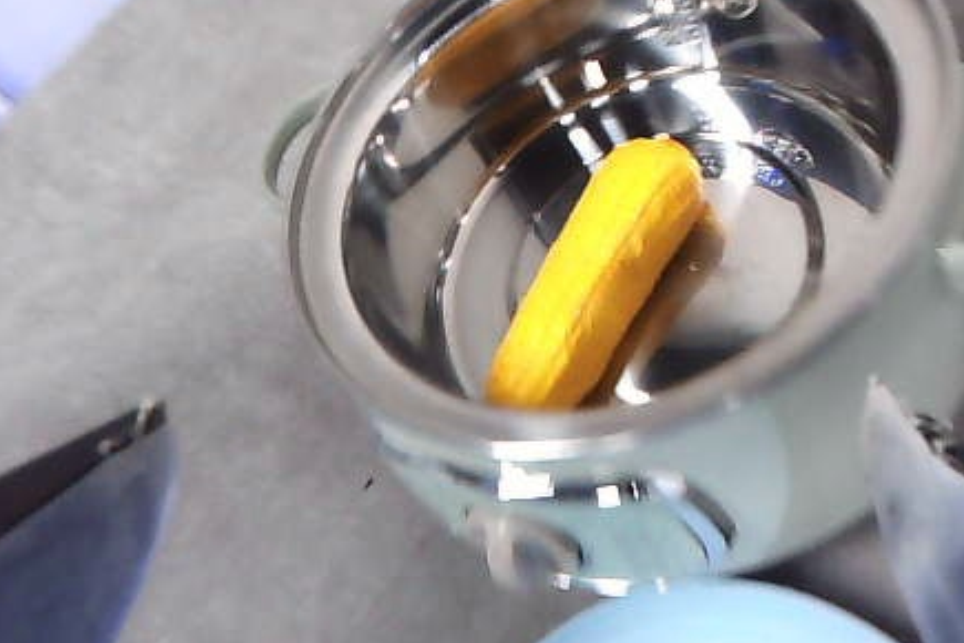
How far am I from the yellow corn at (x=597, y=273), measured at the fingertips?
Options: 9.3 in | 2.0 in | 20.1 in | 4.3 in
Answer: 9.3 in
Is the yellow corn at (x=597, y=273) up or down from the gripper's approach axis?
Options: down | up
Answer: down
